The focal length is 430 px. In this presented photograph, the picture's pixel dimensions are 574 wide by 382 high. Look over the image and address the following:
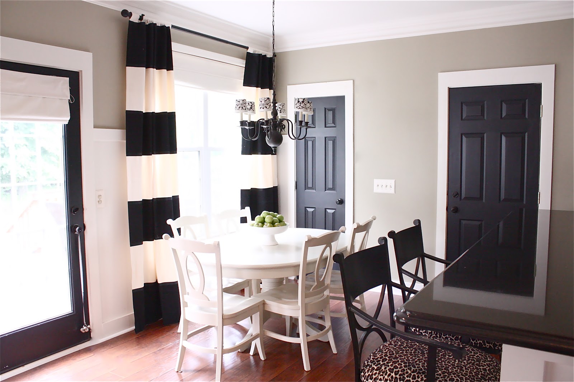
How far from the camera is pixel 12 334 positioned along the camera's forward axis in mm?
2748

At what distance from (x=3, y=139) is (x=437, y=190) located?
139 inches

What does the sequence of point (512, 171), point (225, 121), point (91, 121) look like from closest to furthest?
point (91, 121)
point (512, 171)
point (225, 121)

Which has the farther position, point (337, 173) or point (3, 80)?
point (337, 173)

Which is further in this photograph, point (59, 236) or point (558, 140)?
point (558, 140)

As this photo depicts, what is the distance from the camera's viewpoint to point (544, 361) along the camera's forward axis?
3.48 ft

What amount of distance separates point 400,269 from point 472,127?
2.17 m

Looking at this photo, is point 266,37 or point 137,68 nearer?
point 137,68

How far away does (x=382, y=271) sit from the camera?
6.97ft

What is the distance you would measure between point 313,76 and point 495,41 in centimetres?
178

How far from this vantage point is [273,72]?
4777mm

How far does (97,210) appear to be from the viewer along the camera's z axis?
323 cm

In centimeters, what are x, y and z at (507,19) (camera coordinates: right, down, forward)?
(192, -149, 377)

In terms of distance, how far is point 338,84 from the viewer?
4.53 metres

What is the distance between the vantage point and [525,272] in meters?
1.52

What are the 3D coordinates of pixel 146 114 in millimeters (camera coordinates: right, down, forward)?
(-1115, -611, 3441)

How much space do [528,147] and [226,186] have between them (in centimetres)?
290

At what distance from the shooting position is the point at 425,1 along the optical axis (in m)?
3.61

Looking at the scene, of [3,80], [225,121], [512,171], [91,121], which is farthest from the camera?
[225,121]

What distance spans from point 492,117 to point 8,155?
150 inches

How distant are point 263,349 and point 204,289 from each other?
58 centimetres

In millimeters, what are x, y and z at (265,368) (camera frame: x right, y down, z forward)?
(-140, 1167, 2834)

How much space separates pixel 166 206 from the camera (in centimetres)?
358
